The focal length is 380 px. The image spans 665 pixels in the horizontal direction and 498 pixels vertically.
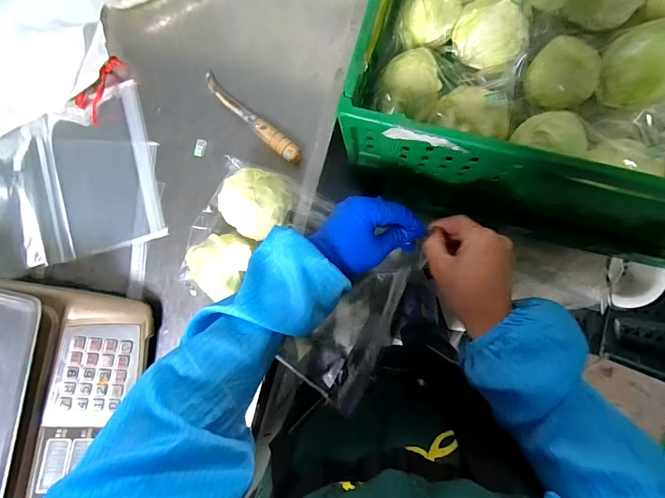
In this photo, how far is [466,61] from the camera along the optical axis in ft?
1.72

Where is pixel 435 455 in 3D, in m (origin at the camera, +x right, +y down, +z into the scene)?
(0.088, 0.177, 0.326)

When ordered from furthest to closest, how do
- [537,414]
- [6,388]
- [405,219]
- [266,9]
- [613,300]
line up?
[613,300]
[266,9]
[6,388]
[405,219]
[537,414]

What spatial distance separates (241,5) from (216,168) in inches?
10.30

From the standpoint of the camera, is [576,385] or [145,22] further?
[145,22]

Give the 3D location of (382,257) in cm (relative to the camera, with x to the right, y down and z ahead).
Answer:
(4.9, 0.9, 37.5)

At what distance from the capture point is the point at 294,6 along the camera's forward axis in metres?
0.58

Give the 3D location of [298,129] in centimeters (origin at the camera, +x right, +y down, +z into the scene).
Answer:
(-5.2, -18.3, 57.6)

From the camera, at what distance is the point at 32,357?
47.5cm

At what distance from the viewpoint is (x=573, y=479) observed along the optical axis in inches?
11.37

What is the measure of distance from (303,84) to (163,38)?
24.3 cm

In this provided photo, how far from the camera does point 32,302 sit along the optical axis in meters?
0.47

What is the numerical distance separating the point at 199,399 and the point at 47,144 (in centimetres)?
54.7

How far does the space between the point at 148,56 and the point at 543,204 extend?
2.085 feet

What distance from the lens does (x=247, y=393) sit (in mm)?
344

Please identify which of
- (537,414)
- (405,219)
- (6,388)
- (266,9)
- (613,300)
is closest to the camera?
(537,414)

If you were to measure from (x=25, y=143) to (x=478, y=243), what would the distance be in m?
0.70

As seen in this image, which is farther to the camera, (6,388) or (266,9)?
(266,9)

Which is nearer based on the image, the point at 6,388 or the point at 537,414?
the point at 537,414

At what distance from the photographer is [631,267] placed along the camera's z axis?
726 mm

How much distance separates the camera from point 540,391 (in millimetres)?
310

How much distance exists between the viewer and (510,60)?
512 mm

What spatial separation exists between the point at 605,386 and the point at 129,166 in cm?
149.7
